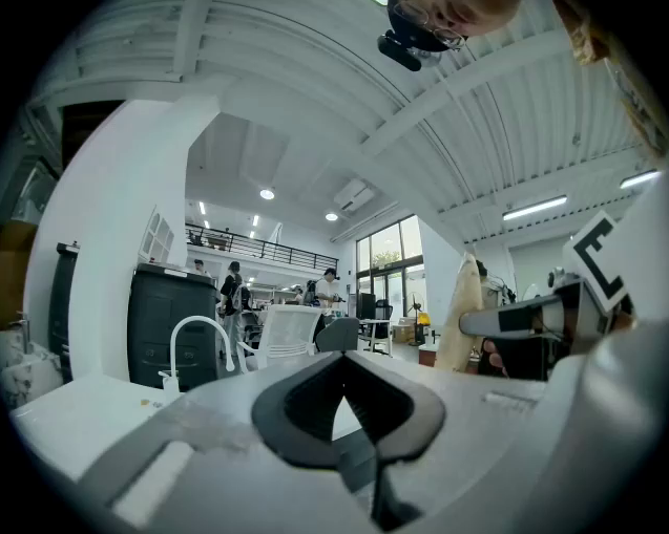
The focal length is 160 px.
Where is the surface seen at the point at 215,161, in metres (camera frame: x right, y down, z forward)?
(-3.786, -3.393, 3.817)

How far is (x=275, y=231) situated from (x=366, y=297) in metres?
5.175

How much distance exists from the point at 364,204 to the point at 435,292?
3.998 m

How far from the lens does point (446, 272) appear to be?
3691mm

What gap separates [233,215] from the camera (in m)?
5.359

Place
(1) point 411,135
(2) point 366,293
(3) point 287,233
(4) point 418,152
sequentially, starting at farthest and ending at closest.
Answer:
1. (3) point 287,233
2. (2) point 366,293
3. (4) point 418,152
4. (1) point 411,135

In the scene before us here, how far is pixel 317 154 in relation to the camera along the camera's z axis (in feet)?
12.760

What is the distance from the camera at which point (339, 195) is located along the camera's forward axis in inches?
206.57

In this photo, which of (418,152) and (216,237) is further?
(216,237)

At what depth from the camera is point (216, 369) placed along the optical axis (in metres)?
0.767

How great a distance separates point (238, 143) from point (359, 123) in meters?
4.237

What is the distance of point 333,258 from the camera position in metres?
7.380

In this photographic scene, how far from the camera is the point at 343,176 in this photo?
181.52 inches

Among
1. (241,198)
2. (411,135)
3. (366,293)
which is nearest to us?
(411,135)

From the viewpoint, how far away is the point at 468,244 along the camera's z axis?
10.625 ft

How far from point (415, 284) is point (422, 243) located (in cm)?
129.7

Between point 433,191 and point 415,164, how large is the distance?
24.44 inches

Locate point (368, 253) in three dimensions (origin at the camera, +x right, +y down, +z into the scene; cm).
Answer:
(138.4, -56.5, 640.8)

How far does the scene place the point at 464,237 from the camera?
3097 millimetres

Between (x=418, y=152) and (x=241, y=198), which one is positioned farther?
(x=241, y=198)

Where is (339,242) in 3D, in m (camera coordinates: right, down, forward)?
(0.250, -1.156, 7.483)

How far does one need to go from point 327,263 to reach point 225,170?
5458 millimetres

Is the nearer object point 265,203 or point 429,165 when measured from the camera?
point 429,165
